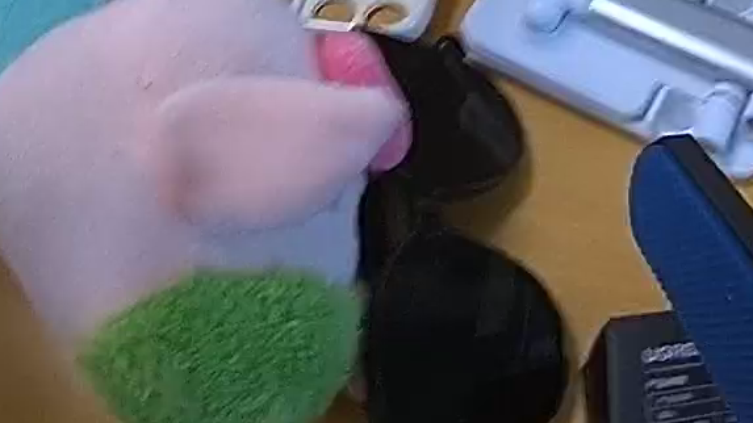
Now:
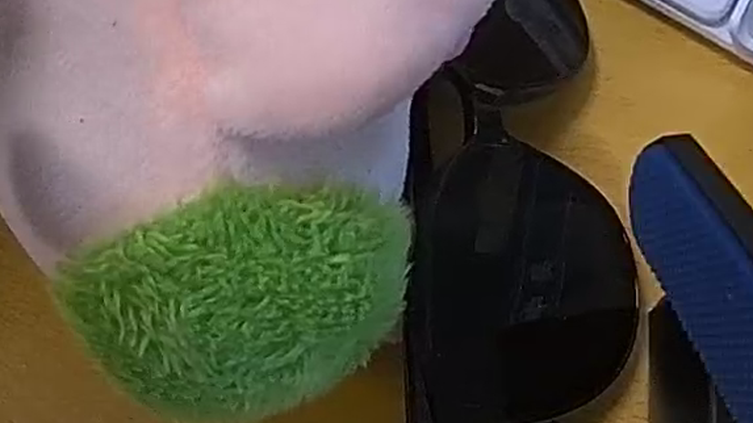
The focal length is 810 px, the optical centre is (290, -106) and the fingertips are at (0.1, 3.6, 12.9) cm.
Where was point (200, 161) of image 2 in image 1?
[183, 254]
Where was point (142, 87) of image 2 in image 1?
[138, 199]
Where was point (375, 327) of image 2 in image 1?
[330, 380]
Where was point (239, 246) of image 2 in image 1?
[214, 315]
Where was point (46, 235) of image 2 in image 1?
[66, 314]
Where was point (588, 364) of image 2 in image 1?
[525, 412]
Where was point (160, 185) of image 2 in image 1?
[154, 272]
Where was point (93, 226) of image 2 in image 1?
[104, 305]
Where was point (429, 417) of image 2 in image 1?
out of view
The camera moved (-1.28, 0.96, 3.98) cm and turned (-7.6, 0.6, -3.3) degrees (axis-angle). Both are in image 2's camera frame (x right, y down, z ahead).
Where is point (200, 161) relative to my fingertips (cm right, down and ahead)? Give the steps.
Match in image 1: (183, 254)
Lens distortion: too large to triangulate
Depth ≈ 11.2 cm
Right of the camera ≈ -1.3 cm
Down from the camera ≈ 3.9 cm
Offset = (right, down, depth) - fingertips = (-1.3, 3.9, 11.2) - (0.1, 3.6, 12.9) = (-1.4, 0.3, -1.7) cm
Between the fingers? yes
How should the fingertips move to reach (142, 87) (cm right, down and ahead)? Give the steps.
Match in image 1: (138, 199)
Lens distortion: too large to triangulate
Depth ≈ 11.7 cm
Right of the camera = (x - centre x) · depth / focal length = (142 - 290) · 11.7 / 810 = -2.1 cm
Down from the camera = (y - centre y) · depth / focal length = (87 - (-106)) · 11.7 / 810 = 2.8 cm
Offset = (right, down, depth) - fingertips = (-2.1, 2.8, 11.7) - (0.1, 3.6, 12.9) = (-2.2, -0.8, -1.2) cm
Between the fingers? maybe
